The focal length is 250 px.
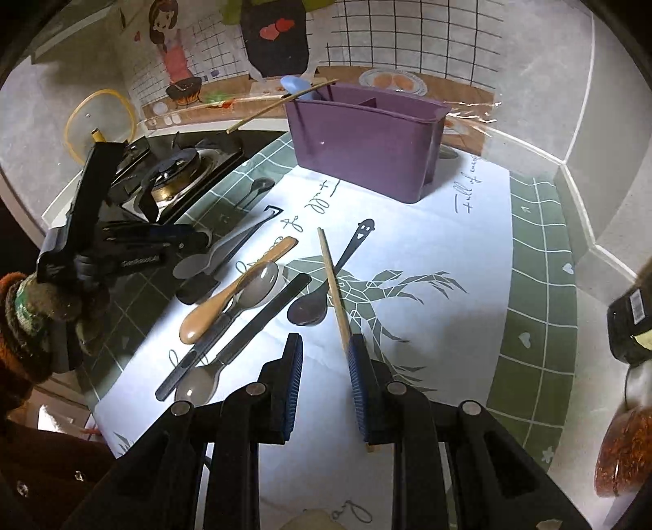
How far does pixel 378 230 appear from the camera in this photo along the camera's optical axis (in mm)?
248

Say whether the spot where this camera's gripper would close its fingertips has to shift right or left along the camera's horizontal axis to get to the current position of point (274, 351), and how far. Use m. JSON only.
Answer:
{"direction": "left", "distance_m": 0.041}

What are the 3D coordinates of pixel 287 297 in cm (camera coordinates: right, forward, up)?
(-3.2, 21.5, -1.8)

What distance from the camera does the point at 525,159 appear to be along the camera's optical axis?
266 mm

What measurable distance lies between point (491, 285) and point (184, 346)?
290 millimetres

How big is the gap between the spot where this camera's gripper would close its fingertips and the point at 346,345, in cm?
6.0

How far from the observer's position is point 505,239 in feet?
0.735

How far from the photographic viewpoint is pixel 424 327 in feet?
0.611

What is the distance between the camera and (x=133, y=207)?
33.9cm

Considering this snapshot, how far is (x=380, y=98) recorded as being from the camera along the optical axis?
0.247m

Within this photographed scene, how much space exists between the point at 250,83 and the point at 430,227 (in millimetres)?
508

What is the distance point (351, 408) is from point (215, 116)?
71.8cm

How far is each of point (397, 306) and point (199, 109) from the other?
0.748 m

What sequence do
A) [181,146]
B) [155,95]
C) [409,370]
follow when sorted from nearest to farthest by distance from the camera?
[409,370] < [181,146] < [155,95]

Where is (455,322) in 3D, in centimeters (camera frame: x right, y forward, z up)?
(10.7, 18.5, -3.8)

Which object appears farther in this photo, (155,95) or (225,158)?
(155,95)

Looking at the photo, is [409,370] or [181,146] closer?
[409,370]

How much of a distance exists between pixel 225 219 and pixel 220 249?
4.9 centimetres

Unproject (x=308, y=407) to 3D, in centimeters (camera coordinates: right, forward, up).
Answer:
(-1.2, 16.2, -9.3)

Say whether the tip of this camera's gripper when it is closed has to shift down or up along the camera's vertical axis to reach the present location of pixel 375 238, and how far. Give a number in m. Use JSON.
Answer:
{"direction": "up", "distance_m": 0.074}

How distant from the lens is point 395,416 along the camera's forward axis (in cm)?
6.7

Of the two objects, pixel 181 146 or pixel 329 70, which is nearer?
pixel 329 70

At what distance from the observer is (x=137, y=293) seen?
23.0cm

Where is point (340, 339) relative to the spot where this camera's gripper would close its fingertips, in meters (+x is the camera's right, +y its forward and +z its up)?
(0.011, 0.060, -0.012)

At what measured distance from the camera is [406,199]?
262 millimetres

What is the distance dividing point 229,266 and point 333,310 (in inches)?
4.61

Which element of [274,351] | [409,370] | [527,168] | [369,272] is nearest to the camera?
[409,370]
